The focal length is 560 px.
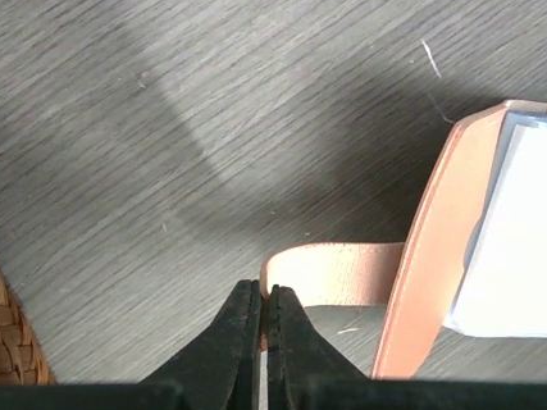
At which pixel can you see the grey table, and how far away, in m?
[113,68], 0.149 m

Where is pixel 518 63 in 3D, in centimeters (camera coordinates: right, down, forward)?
(9.0, -5.2, 20.5)

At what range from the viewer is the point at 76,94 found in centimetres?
14.8

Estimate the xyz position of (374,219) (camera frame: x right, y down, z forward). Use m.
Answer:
(0.039, 0.006, 0.212)

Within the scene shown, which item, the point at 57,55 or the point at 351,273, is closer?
the point at 57,55

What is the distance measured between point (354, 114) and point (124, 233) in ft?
0.277

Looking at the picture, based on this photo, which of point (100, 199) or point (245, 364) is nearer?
point (245, 364)

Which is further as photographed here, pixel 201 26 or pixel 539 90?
pixel 539 90

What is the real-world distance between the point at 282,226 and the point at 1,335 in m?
0.095

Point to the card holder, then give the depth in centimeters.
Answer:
(522, 223), 21.8 centimeters

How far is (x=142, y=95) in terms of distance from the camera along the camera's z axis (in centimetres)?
15.6

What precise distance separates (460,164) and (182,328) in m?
0.116

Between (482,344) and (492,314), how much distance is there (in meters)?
0.055

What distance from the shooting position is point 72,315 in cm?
17.8

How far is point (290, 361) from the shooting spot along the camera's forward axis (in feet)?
0.292

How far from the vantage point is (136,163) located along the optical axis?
6.45 inches

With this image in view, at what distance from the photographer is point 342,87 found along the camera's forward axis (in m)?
0.180

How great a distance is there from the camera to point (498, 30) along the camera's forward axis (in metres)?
0.195

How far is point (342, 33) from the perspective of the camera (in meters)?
0.172
